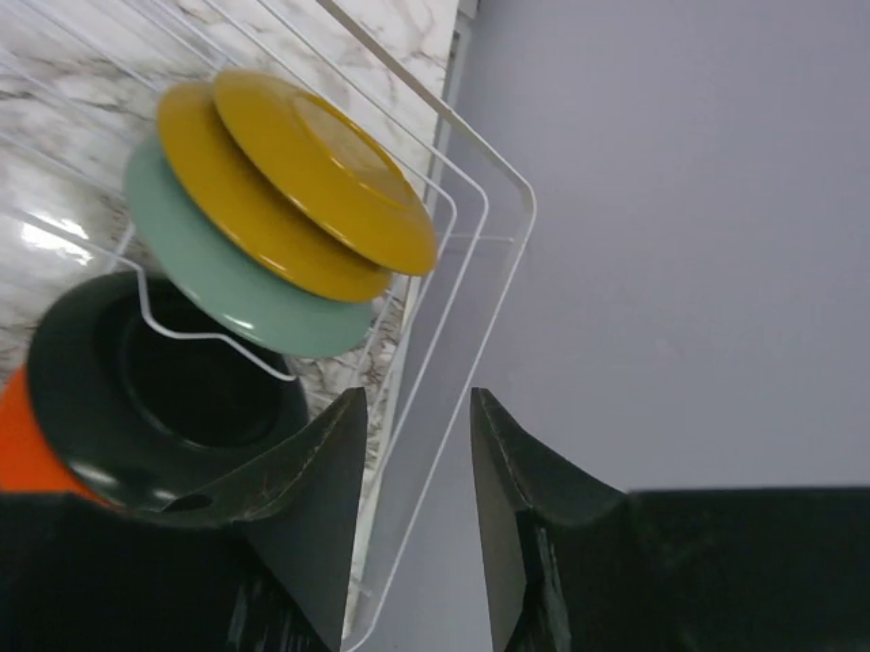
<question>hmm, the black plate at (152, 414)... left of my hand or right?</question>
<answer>left</answer>
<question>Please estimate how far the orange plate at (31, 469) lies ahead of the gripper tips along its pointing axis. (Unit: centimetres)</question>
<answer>1.1 cm</answer>
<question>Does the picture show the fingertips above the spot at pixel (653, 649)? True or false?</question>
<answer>true</answer>
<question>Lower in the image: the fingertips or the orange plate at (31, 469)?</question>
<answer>the orange plate at (31, 469)</answer>
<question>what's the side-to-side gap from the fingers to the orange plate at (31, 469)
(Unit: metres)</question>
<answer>0.153 m left</answer>
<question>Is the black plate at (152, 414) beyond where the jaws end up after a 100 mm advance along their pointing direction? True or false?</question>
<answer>false</answer>
